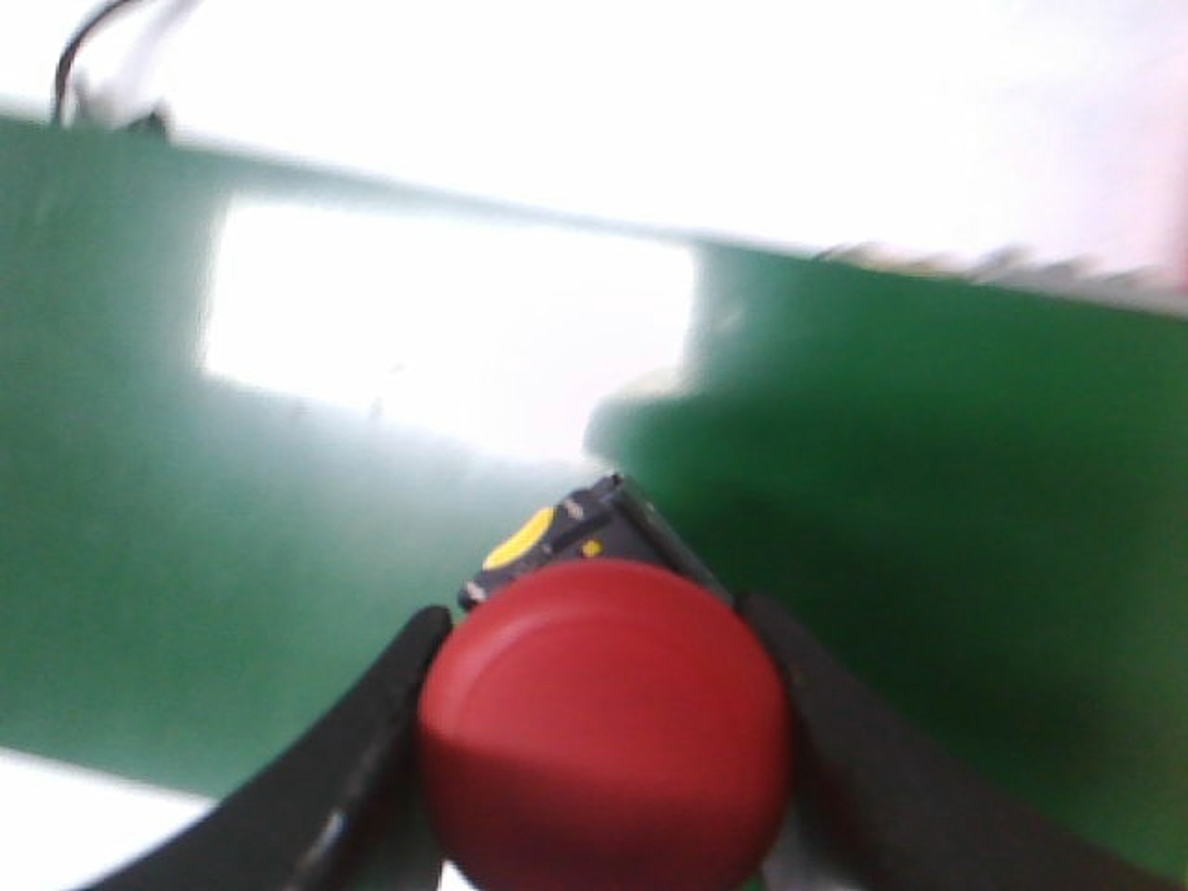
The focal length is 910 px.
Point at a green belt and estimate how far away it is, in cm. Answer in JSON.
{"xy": [281, 559], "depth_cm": 21.5}
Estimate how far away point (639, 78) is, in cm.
28.0
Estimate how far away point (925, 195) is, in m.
0.27
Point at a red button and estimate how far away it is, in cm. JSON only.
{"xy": [604, 726], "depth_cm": 8.4}
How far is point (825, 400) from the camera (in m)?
0.20
